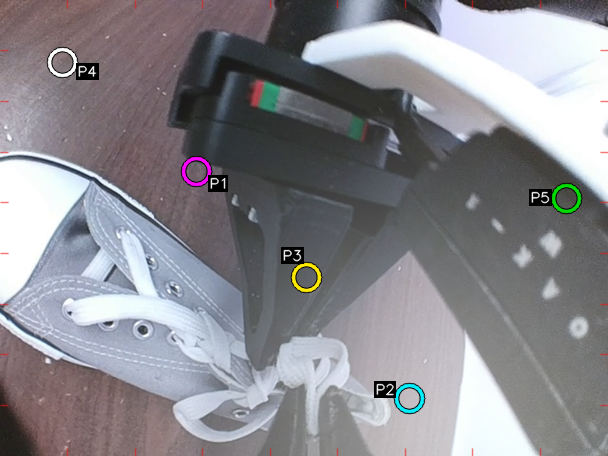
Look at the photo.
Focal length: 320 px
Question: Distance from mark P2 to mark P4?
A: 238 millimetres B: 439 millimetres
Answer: B: 439 millimetres

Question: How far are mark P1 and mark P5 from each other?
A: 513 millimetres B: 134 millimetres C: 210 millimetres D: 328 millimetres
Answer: C: 210 millimetres

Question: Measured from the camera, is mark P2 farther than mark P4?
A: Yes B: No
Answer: A: Yes

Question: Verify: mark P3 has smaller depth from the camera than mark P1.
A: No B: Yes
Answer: B: Yes

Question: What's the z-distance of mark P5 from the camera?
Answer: 26 millimetres

